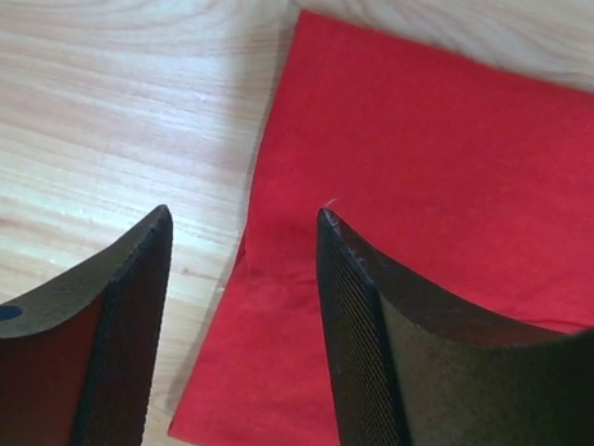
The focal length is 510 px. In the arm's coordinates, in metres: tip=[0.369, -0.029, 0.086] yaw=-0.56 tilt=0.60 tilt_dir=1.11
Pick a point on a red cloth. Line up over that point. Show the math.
Red cloth: at (502, 182)
Where the gripper would land: (255, 158)
Error right in the picture ~ 0.108 m
Error up in the picture ~ -0.008 m
Picture right, in the arm's axes = (cos(yaw), sin(yaw)) = (cos(-0.56), sin(-0.56)) = (0.847, -0.531)
Picture up, in the arm's axes = (-sin(yaw), cos(yaw)) = (0.531, 0.847)
Move = error right * picture right + error up * picture up = 0.108 * (0.847, -0.531) + (-0.008) * (0.531, 0.847) = (0.087, -0.064) m
Target = tip + move = (0.369, -0.029) + (0.087, -0.064) = (0.456, -0.093) m
Length of the move = sqrt(0.087**2 + (-0.064)**2) = 0.108 m
Lined up before the move (within 0.02 m)? 0.108 >= 0.02, so no
